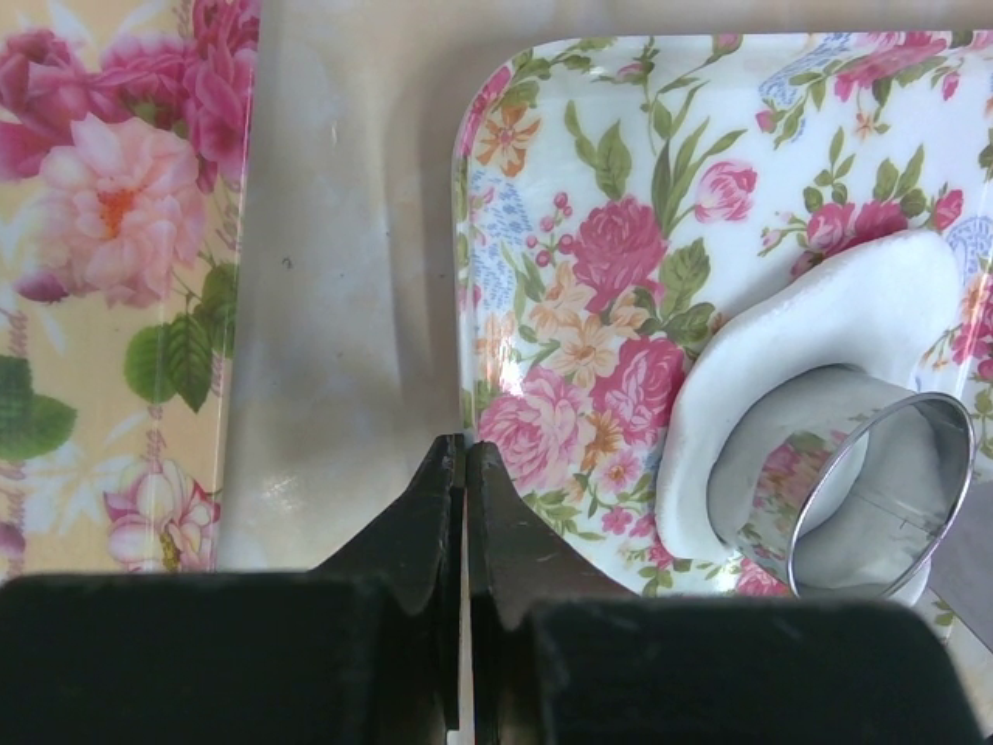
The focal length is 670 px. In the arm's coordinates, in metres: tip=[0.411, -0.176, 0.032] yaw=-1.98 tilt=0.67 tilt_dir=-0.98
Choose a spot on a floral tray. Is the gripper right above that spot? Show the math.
Floral tray: pixel (20, 148)
Going straight down, the gripper lands at: (445, 440)
Gap right in the picture ≈ -0.074 m
Gap up in the picture ≈ 0.066 m
Picture right, in the arm's axes = (cos(yaw), sin(yaw)) = (cos(-1.98), sin(-1.98)) = (-0.398, -0.917)
Picture up, in the arm's axes = (-sin(yaw), cos(yaw)) = (0.917, -0.398)
Move = gap right × picture right + gap up × picture up = -0.074 × (-0.398, -0.917) + 0.066 × (0.917, -0.398) = (0.090, 0.042) m
New position = tip + move = (0.411, -0.176) + (0.090, 0.042) = (0.501, -0.134) m
Length of the move = √(0.090² + 0.042²) = 0.099 m
Lined up (within 0.02 m)? 0.099 ≥ 0.02, so no
